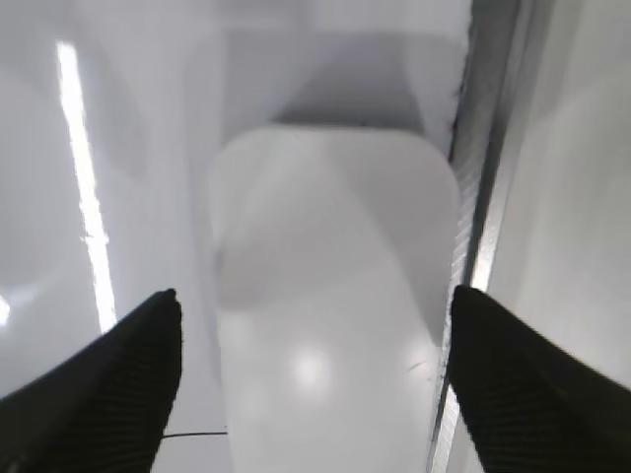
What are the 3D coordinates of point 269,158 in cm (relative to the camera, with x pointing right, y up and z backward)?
(-1.1, 1.4, -11.3)

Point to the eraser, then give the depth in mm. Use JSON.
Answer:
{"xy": [325, 218], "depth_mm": 115}

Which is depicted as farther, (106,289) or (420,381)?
(106,289)

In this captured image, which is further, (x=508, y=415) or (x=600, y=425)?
(x=508, y=415)

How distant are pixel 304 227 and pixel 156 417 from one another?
0.052 m

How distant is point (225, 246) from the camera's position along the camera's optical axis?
0.123m

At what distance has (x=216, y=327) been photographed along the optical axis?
0.171m

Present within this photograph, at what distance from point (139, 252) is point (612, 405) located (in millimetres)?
139

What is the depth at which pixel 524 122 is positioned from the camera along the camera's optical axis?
0.137 meters

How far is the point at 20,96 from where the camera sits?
14.4cm

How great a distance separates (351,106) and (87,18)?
7.5cm

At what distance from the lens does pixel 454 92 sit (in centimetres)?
12.6

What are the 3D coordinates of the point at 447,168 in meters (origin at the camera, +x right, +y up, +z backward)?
(0.029, 0.011, -0.108)

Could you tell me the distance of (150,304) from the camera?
10.8cm

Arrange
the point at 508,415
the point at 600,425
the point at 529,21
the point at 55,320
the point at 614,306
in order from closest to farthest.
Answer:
the point at 600,425, the point at 508,415, the point at 529,21, the point at 614,306, the point at 55,320

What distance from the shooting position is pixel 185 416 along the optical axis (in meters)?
0.193

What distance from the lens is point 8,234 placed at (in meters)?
0.167

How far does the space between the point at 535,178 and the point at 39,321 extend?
180mm
